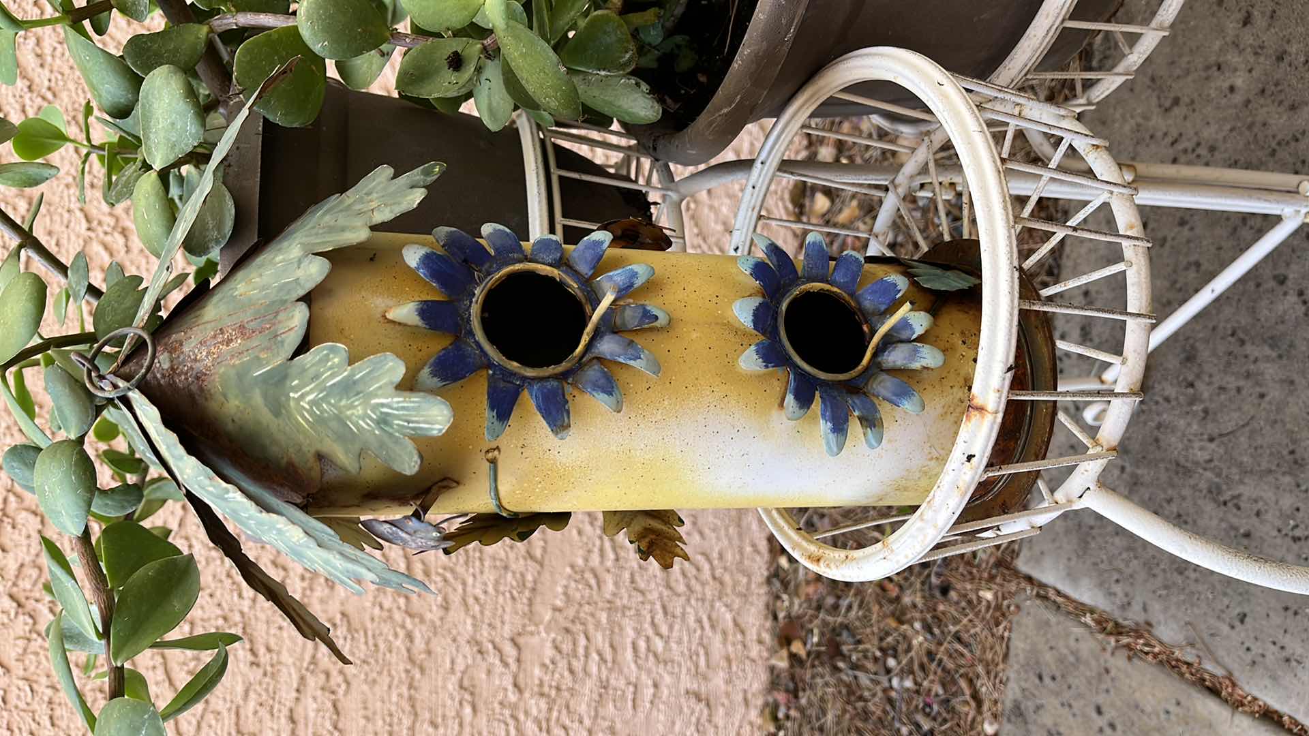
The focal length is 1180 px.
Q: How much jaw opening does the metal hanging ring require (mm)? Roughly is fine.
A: 32 mm
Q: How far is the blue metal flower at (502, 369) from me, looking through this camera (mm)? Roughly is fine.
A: 468 mm
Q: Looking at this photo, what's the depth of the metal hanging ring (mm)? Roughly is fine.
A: 452 mm
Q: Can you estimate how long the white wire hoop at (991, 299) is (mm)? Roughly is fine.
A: 203 mm
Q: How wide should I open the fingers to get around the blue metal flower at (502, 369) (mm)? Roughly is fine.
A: 109 mm
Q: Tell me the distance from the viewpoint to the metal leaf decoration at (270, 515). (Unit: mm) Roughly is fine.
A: 423 mm
